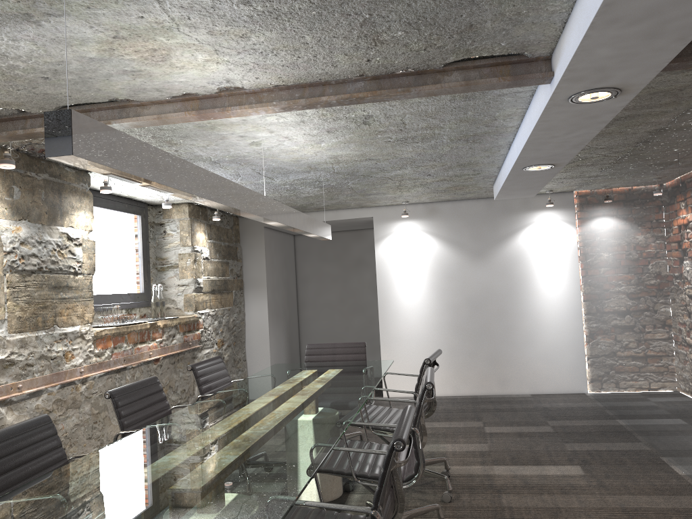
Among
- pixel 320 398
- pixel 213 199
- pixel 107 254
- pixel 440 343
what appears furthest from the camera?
pixel 440 343

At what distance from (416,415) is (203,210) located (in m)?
3.99

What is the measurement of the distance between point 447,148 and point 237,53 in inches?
81.6

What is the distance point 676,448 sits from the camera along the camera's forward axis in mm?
3832

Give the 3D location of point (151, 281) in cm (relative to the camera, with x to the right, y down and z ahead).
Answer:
(-183, 21, 562)

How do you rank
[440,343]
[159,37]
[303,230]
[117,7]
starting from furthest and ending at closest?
1. [440,343]
2. [303,230]
3. [159,37]
4. [117,7]

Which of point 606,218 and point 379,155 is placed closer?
point 379,155

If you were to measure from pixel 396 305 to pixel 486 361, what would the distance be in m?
1.15

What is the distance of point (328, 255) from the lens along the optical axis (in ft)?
27.1

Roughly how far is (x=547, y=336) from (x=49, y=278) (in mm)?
4895

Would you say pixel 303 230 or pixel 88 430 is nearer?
pixel 303 230

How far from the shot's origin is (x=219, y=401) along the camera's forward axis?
315cm

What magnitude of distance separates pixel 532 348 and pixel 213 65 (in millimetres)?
5141

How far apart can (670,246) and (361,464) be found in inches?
94.2

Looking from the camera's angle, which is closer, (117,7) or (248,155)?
(117,7)

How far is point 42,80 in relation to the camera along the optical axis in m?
2.35

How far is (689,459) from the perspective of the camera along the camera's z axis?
11.9 ft

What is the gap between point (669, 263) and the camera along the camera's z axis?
3751 millimetres

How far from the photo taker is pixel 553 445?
4.47 metres

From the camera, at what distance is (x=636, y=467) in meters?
3.88

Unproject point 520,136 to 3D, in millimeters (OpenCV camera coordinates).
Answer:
(1020, -720, 3501)

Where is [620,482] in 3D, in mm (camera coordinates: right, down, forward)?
(1657, 1347, 3625)

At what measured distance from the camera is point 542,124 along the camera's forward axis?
2938mm
